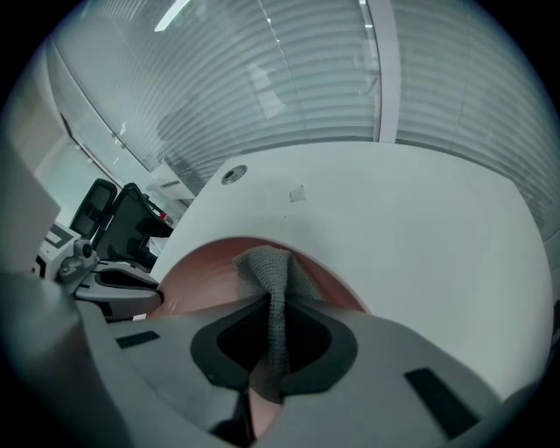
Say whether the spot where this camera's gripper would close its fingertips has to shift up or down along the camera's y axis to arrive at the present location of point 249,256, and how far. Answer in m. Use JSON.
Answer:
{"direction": "up", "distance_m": 0.027}

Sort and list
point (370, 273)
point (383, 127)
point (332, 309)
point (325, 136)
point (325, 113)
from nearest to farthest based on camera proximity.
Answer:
1. point (332, 309)
2. point (370, 273)
3. point (383, 127)
4. point (325, 113)
5. point (325, 136)

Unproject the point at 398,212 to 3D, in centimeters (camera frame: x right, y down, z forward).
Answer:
(13.1, -1.7, 11.9)

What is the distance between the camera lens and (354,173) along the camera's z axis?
0.167m

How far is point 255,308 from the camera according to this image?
0.080 meters

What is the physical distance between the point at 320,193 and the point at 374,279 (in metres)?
0.118

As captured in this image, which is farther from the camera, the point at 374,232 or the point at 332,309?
the point at 374,232

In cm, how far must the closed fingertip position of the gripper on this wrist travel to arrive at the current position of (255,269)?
2.2

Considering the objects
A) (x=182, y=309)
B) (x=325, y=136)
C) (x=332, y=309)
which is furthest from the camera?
(x=325, y=136)

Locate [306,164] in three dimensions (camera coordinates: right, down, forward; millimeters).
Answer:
(45, -109, 212)

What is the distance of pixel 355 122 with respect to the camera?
195 mm

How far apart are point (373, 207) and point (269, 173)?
17.8 cm

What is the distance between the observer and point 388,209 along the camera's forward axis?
124mm

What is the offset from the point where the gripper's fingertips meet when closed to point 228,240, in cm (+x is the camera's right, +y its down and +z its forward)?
(-4.3, -4.0, 1.7)

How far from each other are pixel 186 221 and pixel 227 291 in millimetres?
198

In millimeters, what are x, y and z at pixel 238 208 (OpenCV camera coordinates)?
(-68, -30, 208)

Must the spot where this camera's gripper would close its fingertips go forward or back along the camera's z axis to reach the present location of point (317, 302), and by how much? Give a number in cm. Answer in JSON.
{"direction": "back", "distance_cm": 1.8}

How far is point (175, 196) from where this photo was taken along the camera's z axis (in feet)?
2.079

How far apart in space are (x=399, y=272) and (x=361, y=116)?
0.265 m

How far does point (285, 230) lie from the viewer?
156 millimetres

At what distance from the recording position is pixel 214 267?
13.4 cm

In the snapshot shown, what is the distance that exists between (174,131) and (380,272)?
24.10 inches

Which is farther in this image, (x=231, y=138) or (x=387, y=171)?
(x=231, y=138)

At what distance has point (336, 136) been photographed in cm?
23.3

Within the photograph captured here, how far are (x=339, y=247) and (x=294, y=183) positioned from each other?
11.8 cm

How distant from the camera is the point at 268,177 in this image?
22.7 cm

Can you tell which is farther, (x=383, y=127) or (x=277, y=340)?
(x=383, y=127)
